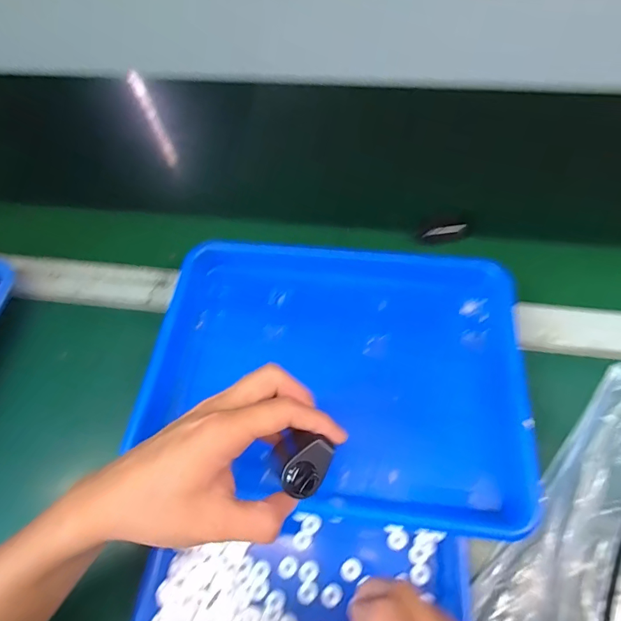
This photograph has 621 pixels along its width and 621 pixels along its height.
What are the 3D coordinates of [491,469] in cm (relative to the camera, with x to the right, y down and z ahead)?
(14.8, 13.0, 32.4)

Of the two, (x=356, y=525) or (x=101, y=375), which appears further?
(x=101, y=375)

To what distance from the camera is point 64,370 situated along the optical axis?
1.481ft

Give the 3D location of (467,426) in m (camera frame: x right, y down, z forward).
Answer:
(0.136, 0.100, 0.343)

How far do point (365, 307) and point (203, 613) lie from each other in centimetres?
29.4

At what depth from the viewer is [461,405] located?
352 mm

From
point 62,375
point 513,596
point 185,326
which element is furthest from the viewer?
point 62,375

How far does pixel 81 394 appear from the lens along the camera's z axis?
1.560 ft

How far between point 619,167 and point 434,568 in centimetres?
44.8

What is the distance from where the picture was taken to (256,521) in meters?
0.21

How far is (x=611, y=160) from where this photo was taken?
434 millimetres

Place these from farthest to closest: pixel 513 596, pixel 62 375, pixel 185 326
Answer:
pixel 62 375, pixel 185 326, pixel 513 596

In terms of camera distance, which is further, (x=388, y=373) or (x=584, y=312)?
(x=584, y=312)

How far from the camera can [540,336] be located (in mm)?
423

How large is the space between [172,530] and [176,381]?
0.583 ft

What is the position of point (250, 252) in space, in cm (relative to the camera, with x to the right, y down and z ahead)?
(-6.6, -6.3, 43.1)

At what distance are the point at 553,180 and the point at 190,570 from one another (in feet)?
1.81

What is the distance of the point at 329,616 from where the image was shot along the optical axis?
1.014 feet

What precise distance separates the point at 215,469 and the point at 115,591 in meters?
0.22

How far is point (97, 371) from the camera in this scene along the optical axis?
481 millimetres

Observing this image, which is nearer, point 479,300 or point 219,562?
point 219,562

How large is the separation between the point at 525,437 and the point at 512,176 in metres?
0.32

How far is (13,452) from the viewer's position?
0.44 meters
